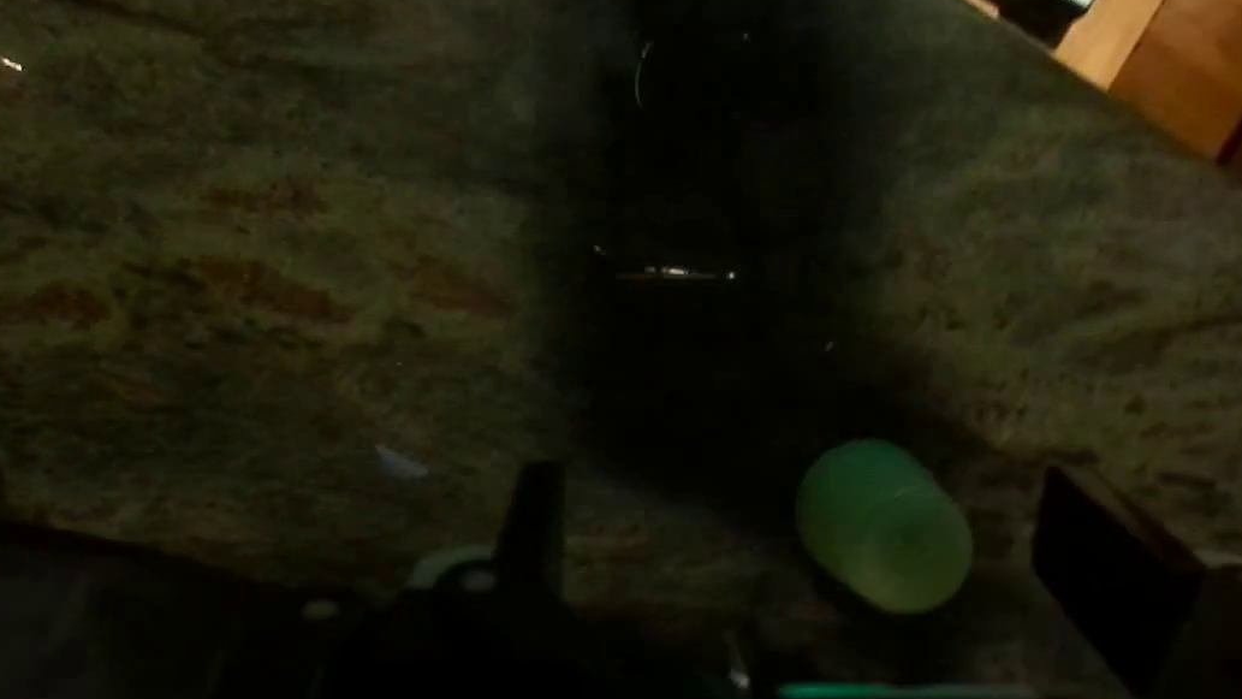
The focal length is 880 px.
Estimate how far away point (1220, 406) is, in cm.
47.2
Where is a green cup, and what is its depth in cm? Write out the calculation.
Location: (889, 529)
Edge pixels: (833, 578), (934, 478)
Apparent size = √((934 − 833)² + (578 − 478)²) = 142 px
Actual size ≈ 6.8 cm
Depth = focal length × actual size / apparent size = 880 × 6.8 / 142 = 42.1 cm
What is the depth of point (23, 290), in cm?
47.0
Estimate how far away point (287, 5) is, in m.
0.45
